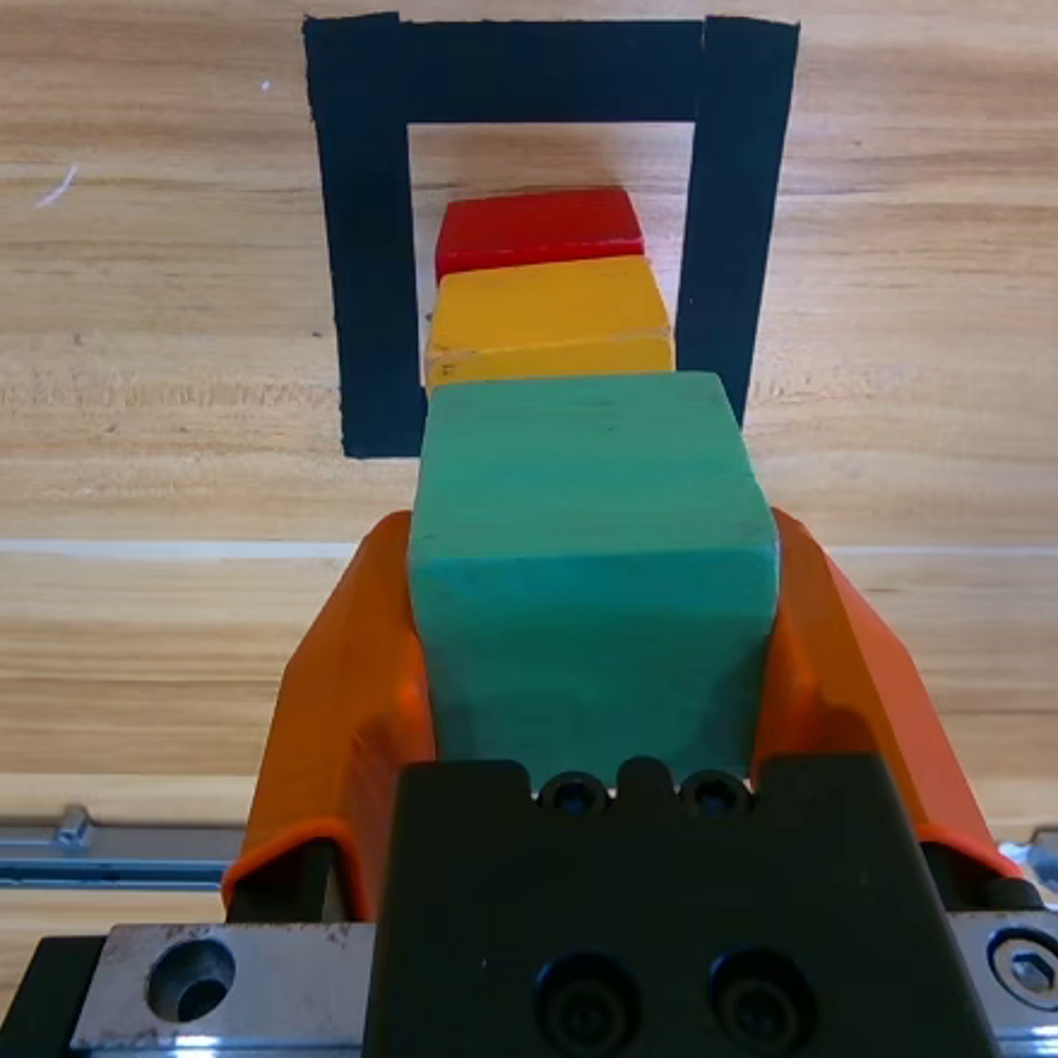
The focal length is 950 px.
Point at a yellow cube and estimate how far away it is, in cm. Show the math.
Location: (575, 318)
Edges: (432, 331), (664, 311)
Size in pixels = sqrt((664 - 432)^2 + (331 - 311)^2) = 233 px
Physical size: about 3.8 cm
Distance from the camera = focal length * physical size / size in pixels = 950 * 3.8 / 233 = 15.5 cm
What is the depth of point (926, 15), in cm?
19.3
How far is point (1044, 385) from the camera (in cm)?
23.6
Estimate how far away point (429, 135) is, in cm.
20.6
